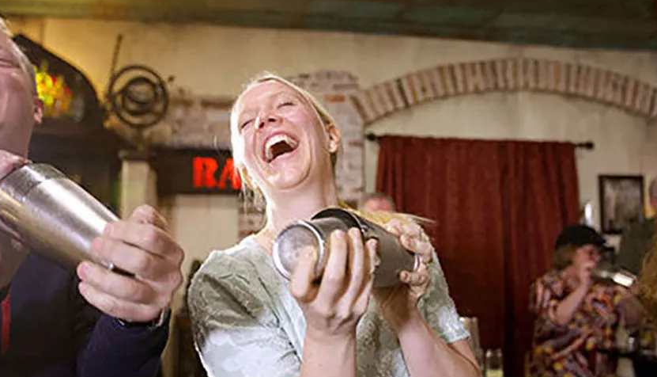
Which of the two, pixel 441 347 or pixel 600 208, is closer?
pixel 441 347

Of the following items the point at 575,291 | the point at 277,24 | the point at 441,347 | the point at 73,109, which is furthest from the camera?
the point at 277,24

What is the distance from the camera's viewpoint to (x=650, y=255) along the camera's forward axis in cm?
137

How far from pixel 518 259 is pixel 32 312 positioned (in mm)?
3498

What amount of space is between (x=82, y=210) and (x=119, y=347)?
0.14 metres

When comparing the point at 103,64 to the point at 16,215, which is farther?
the point at 103,64

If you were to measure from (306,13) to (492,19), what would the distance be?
1.03m

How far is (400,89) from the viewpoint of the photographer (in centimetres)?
380

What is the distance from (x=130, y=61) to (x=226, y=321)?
3.02 m

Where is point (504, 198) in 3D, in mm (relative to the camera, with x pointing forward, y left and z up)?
(3867, -1047, -59)

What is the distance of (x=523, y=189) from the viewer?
12.7 feet

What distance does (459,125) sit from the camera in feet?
12.8

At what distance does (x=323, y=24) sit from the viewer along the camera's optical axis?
366 centimetres

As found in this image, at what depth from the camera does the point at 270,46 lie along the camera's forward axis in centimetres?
369

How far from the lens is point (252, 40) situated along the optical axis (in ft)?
12.1

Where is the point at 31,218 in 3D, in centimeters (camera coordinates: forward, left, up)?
(48, 22, -2)

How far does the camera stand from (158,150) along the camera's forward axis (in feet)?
11.5

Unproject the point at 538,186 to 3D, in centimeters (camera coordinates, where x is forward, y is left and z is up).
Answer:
(387, -125, 1)

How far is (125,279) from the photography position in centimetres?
46

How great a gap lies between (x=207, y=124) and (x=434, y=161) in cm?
131

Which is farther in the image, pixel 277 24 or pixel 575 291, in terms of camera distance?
pixel 277 24

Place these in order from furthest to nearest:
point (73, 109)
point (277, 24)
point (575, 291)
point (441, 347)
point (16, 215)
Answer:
point (277, 24)
point (73, 109)
point (575, 291)
point (441, 347)
point (16, 215)

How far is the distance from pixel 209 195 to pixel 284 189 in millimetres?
2691
